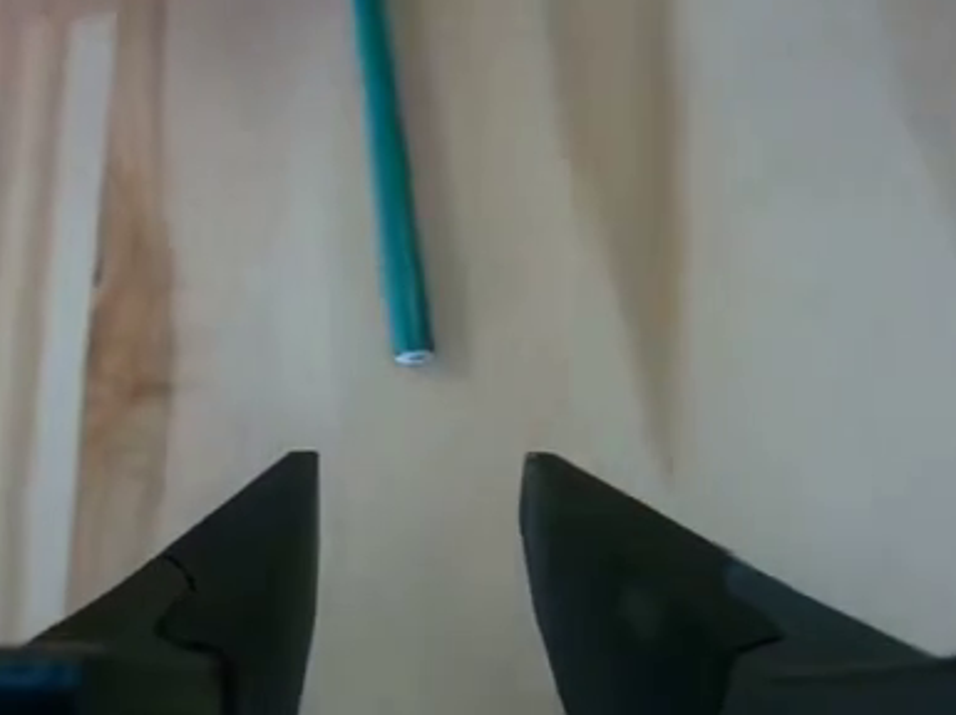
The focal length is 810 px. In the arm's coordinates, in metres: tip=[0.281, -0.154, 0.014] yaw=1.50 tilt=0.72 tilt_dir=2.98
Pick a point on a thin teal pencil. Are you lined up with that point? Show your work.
Thin teal pencil: pixel (386, 122)
Where the gripper would land if it went straight down: (405, 529)
Gap right in the picture ≈ -0.004 m
Gap up in the picture ≈ 0.080 m
Picture right, in the arm's axes = (cos(yaw), sin(yaw)) = (cos(1.50), sin(1.50)) = (0.071, 0.997)
Picture up, in the arm's axes = (-sin(yaw), cos(yaw)) = (-0.997, 0.071)
Move = gap right × picture right + gap up × picture up = -0.004 × (0.071, 0.997) + 0.080 × (-0.997, 0.071) = (-0.080, 0.002) m
Target = tip + move = (0.281, -0.154) + (-0.080, 0.002) = (0.201, -0.152) m
Distance to move = √((-0.080)² + 0.002²) = 0.080 m
Lined up (within 0.02 m)? 0.080 ≥ 0.02, so no
